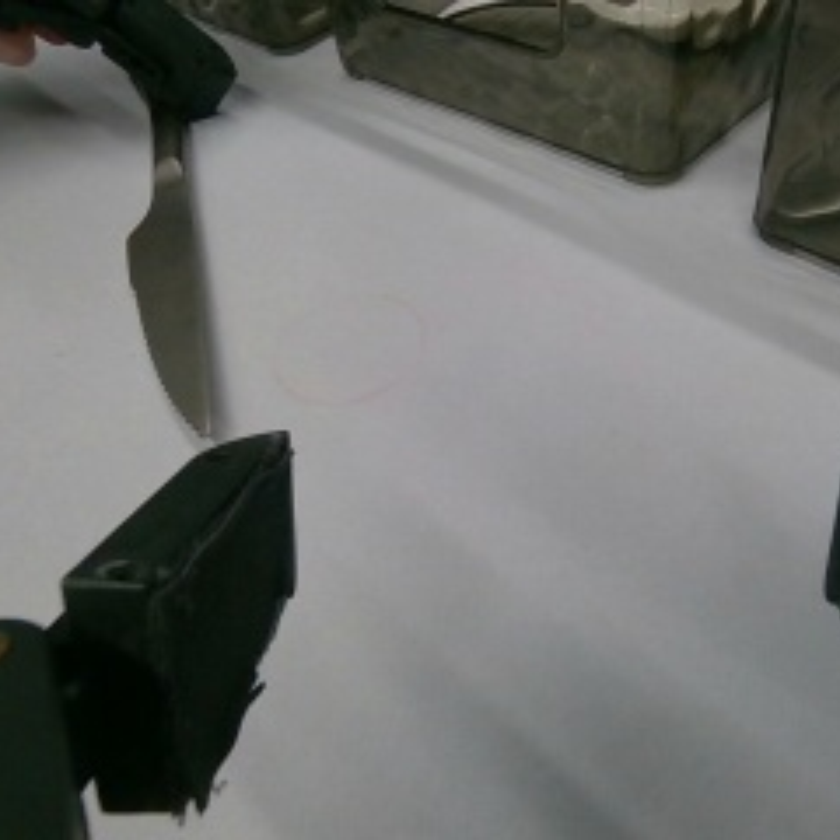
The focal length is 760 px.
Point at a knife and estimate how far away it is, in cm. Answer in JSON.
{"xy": [162, 243], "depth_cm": 22.7}
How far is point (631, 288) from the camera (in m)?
0.193
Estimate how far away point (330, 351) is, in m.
0.193
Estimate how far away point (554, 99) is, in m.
0.223
